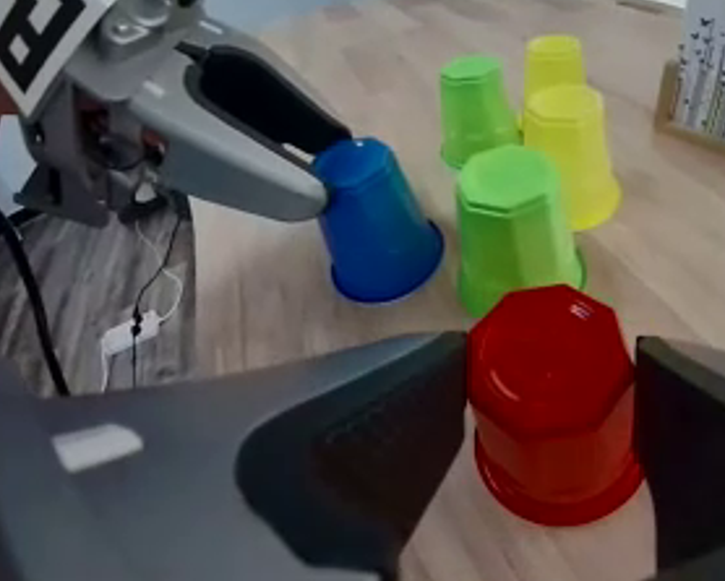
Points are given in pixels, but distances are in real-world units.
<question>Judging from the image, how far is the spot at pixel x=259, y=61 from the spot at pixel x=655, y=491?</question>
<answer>10.2 inches</answer>
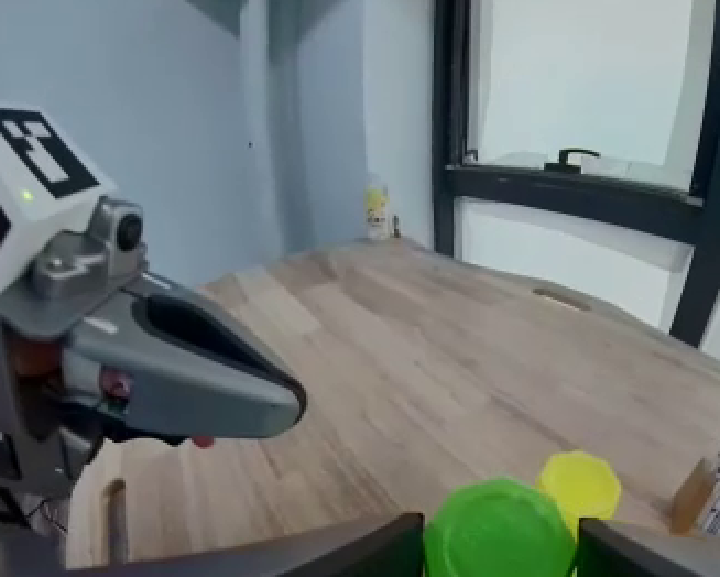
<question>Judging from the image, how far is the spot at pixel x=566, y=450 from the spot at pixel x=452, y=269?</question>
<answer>20.8 inches</answer>
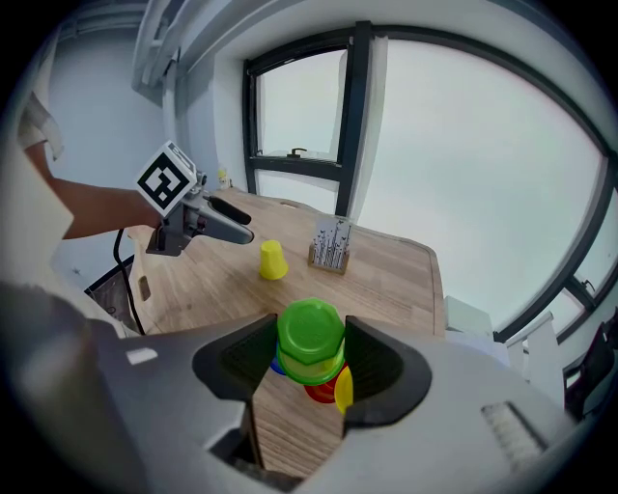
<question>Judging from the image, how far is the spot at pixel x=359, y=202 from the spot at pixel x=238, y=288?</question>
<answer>33.0 inches</answer>
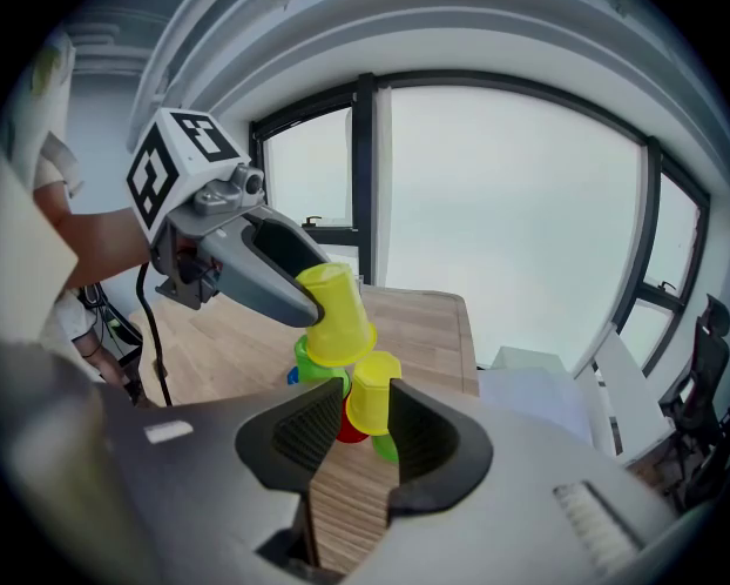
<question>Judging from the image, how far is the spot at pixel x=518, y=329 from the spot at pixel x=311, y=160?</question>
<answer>65.2 inches</answer>
